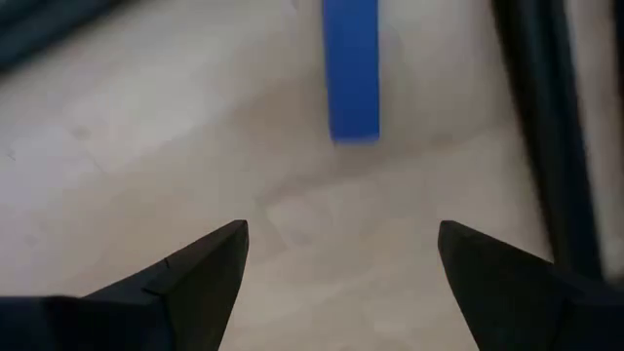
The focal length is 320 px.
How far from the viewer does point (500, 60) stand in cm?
16.2

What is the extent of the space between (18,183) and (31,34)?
0.085 meters

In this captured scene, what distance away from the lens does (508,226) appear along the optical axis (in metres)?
0.200

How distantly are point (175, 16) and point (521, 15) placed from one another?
162 mm

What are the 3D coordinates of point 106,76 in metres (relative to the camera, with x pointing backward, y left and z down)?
(-0.158, 0.104, -0.051)

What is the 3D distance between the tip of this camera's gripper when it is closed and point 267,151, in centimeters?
8.3

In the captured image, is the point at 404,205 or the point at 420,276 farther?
the point at 420,276

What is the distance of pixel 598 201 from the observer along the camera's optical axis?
0.623ft

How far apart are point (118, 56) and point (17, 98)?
5.9cm

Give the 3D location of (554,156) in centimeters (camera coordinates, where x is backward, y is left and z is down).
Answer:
(-17.2, -13.3, -1.2)

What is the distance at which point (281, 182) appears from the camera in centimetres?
18.3

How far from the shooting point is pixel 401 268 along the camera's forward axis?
20.9 cm

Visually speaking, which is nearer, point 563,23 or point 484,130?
point 563,23

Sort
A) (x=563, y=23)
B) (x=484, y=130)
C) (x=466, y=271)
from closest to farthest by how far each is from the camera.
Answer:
(x=466, y=271), (x=563, y=23), (x=484, y=130)

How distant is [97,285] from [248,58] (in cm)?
17.5

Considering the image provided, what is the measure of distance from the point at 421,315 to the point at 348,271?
0.222ft

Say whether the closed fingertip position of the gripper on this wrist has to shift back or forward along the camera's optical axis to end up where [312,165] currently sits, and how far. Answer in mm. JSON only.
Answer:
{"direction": "forward", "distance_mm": 71}

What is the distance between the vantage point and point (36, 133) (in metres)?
0.167

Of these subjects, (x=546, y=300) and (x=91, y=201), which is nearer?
(x=546, y=300)

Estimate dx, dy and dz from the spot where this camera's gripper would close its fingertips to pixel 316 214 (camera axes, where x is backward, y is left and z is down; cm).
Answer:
(-8.3, 0.8, 0.3)

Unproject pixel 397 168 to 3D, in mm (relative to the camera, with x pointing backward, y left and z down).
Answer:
(-183, -49, -6)

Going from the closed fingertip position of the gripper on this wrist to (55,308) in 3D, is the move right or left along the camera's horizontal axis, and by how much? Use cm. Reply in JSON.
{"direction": "left", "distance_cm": 4.1}

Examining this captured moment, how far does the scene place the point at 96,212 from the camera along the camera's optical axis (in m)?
0.185

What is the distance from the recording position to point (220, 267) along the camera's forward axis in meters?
0.082

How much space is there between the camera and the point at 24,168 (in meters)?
0.174

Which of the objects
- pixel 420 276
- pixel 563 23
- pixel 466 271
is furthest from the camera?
pixel 420 276

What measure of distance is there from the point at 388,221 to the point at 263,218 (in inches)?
3.02
